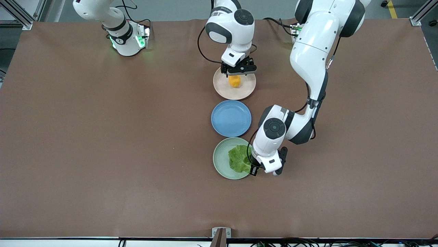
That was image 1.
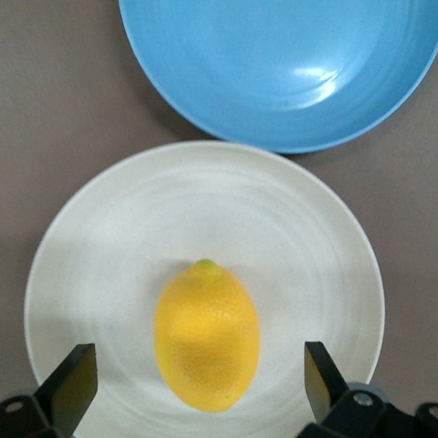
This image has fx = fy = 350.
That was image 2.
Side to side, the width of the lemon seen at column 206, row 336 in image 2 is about 0.059 metres.
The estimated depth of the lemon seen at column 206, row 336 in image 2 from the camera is 0.187 metres.
